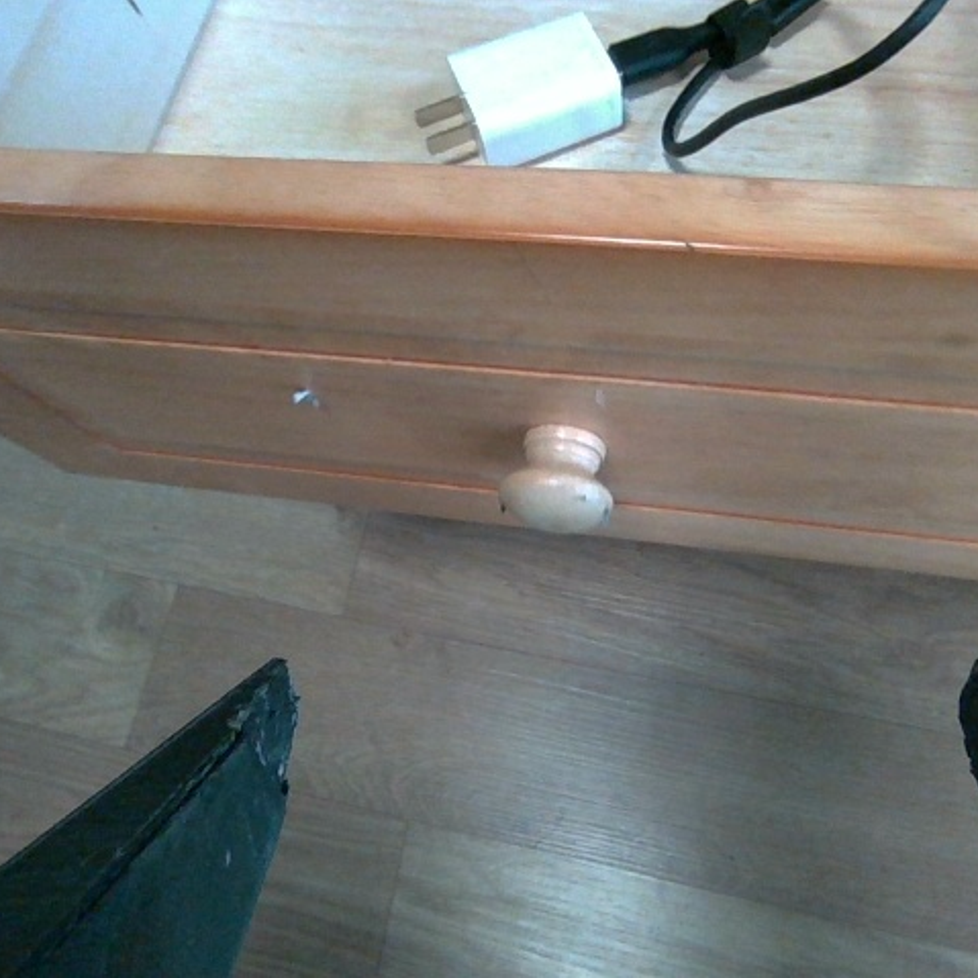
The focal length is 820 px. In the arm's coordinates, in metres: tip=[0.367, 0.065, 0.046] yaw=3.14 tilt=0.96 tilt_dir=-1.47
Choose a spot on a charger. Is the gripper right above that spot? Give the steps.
Charger: at (535, 88)
Spot straight below the gripper: (656, 830)
Error right in the picture ≈ -0.023 m
Error up in the picture ≈ 0.194 m
Picture right, in the arm's axes = (cos(yaw), sin(yaw)) = (cos(3.14), sin(3.14)) = (-1.000, 0.002)
Picture up, in the arm's axes = (-sin(yaw), cos(yaw)) = (-0.002, -1.000)
Move = error right × picture right + error up × picture up = -0.023 × (-1.000, 0.002) + 0.194 × (-0.002, -1.000) = (0.023, -0.194) m
Goal = tip + move = (0.367, 0.065) + (0.023, -0.194) = (0.390, -0.129) m
Distance to move = √(0.023² + (-0.194)²) = 0.195 m
Lined up (within 0.02 m)? 0.195 ≥ 0.02, so no
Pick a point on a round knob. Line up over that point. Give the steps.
Round knob: at (558, 478)
Spot straight below the gripper: (656, 830)
Error right in the picture ≈ -0.013 m
Error up in the picture ≈ 0.054 m
Picture right, in the arm's axes = (cos(yaw), sin(yaw)) = (cos(3.14), sin(3.14)) = (-1.000, 0.002)
Picture up, in the arm's axes = (-sin(yaw), cos(yaw)) = (-0.002, -1.000)
Move = error right × picture right + error up × picture up = -0.013 × (-1.000, 0.002) + 0.054 × (-0.002, -1.000) = (0.013, -0.054) m
Goal = tip + move = (0.367, 0.065) + (0.013, -0.054) = (0.380, 0.011) m
Distance to move = √(0.013² + (-0.054)²) = 0.056 m
Lined up before the move (within 0.02 m)? 0.056 ≥ 0.02, so no
